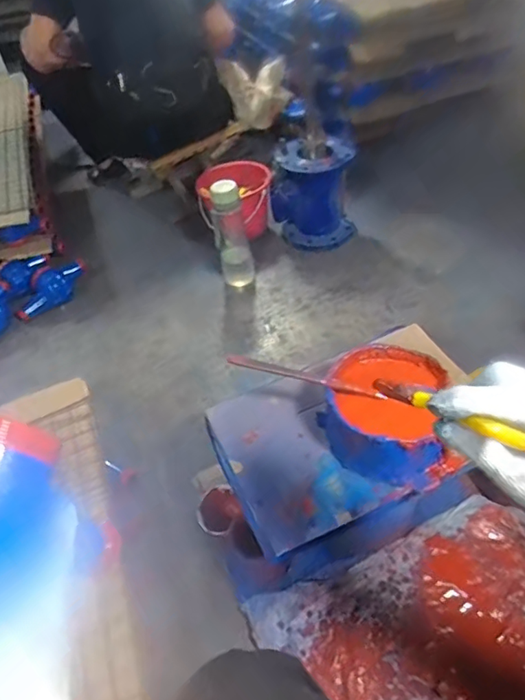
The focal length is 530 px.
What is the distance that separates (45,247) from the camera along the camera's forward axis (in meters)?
1.440

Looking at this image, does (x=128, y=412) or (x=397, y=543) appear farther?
(x=128, y=412)

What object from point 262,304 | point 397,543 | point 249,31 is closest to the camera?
point 397,543

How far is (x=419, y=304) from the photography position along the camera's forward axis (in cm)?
119.6

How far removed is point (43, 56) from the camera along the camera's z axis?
1.337 metres

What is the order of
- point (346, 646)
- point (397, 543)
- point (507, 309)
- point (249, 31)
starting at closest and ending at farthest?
point (346, 646) → point (397, 543) → point (507, 309) → point (249, 31)

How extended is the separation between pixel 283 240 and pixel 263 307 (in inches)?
11.37

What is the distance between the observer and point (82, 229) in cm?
169.4

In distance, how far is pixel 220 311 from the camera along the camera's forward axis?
1.299 meters

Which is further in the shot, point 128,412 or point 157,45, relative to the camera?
point 157,45

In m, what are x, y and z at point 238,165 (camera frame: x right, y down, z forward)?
(-0.065, -0.504, 1.448)

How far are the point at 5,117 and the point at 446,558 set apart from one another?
1891 mm

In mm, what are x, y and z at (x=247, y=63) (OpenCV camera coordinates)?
(-52, -1015, 1881)

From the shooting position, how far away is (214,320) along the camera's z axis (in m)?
1.290

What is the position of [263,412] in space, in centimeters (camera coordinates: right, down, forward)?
(0.2, 9.3, 78.6)

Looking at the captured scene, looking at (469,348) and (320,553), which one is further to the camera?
(469,348)

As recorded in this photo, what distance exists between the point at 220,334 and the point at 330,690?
0.754 m

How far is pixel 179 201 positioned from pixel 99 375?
657 mm

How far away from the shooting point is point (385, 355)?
2.413ft

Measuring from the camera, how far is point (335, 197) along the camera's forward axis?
1387 mm

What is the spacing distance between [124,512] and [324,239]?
901 mm

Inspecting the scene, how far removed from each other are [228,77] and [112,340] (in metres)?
0.899

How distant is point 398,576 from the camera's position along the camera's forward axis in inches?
31.81
